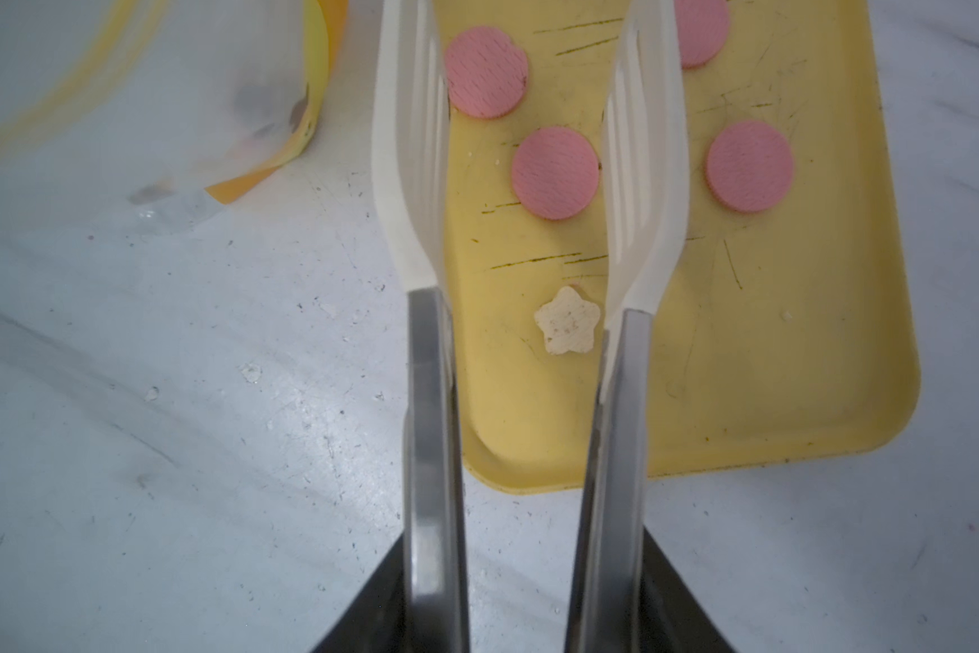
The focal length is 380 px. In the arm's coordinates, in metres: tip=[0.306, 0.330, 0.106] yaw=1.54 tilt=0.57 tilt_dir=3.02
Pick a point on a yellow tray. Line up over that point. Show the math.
Yellow tray: pixel (784, 354)
Where the gripper would land: (516, 449)
Gap right in the image ≈ 0.131 m
Gap up in the image ≈ 0.042 m
Image right, in the arm's axes = (cos(yaw), sin(yaw)) = (cos(1.54), sin(1.54)) = (0.031, 1.000)
Image up, in the arm's axes = (-sin(yaw), cos(yaw)) = (-1.000, 0.031)
Move = gap right × image right + gap up × image up = 0.131 × (0.031, 1.000) + 0.042 × (-1.000, 0.031) = (-0.038, 0.132) m
Target = tip + move = (0.306, 0.330) + (-0.038, 0.132) = (0.268, 0.462) m
Length of the move = √((-0.038)² + 0.132²) = 0.137 m
Already lined up (within 0.02 m)? 0.137 ≥ 0.02, so no
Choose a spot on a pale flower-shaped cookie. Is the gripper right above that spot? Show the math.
Pale flower-shaped cookie: pixel (567, 319)
Where the gripper would land: (516, 449)
Gap right in the image ≈ 0.023 m
Gap up in the image ≈ 0.057 m
Image right, in the arm's axes = (cos(yaw), sin(yaw)) = (cos(1.54), sin(1.54)) = (0.031, 1.000)
Image up, in the arm's axes = (-sin(yaw), cos(yaw)) = (-1.000, 0.031)
Move = gap right × image right + gap up × image up = 0.023 × (0.031, 1.000) + 0.057 × (-1.000, 0.031) = (-0.056, 0.025) m
Target = tip + move = (0.306, 0.330) + (-0.056, 0.025) = (0.250, 0.355) m
Length of the move = √((-0.056)² + 0.025²) = 0.061 m
Lined up (within 0.02 m)? 0.061 ≥ 0.02, so no
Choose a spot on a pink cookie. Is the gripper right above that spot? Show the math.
Pink cookie: pixel (556, 164)
Where the gripper would land: (516, 449)
Gap right in the image ≈ 0.018 m
Gap up in the image ≈ 0.127 m
Image right, in the arm's axes = (cos(yaw), sin(yaw)) = (cos(1.54), sin(1.54)) = (0.031, 1.000)
Image up, in the arm's axes = (-sin(yaw), cos(yaw)) = (-1.000, 0.031)
Move = gap right × image right + gap up × image up = 0.018 × (0.031, 1.000) + 0.127 × (-1.000, 0.031) = (-0.126, 0.022) m
Target = tip + move = (0.306, 0.330) + (-0.126, 0.022) = (0.180, 0.352) m
Length of the move = √((-0.126)² + 0.022²) = 0.128 m
Lined up (within 0.02 m)? 0.128 ≥ 0.02, so no
